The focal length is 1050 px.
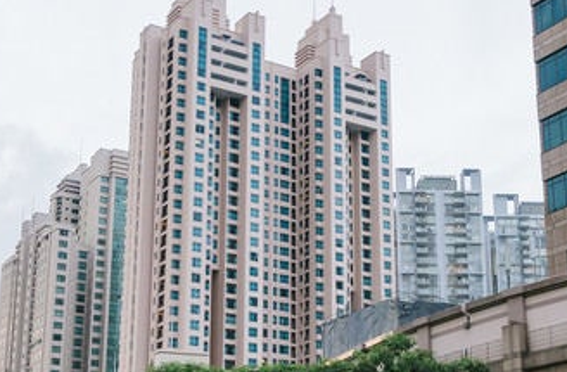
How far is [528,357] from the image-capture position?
5227cm

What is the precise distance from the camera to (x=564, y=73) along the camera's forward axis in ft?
213

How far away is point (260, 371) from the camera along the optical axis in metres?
40.4

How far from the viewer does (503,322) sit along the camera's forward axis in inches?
2150

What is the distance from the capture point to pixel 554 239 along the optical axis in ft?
208

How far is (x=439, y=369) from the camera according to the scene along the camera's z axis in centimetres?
3676
